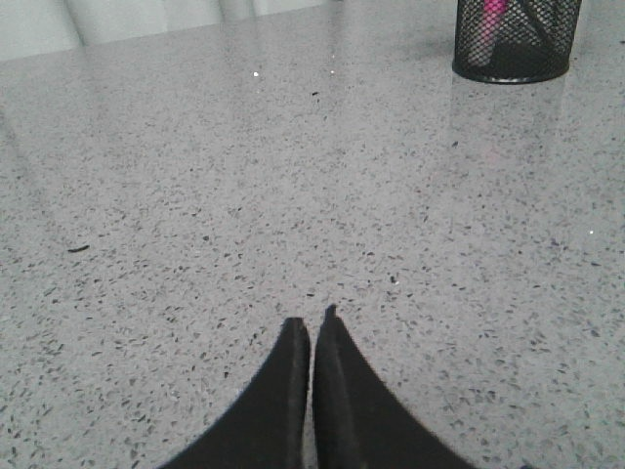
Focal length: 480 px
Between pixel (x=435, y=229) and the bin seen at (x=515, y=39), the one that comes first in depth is pixel (x=435, y=229).
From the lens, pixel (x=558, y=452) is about 5.1 inches away.
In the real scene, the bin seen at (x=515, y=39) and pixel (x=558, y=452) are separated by 10.4 inches, point to point.
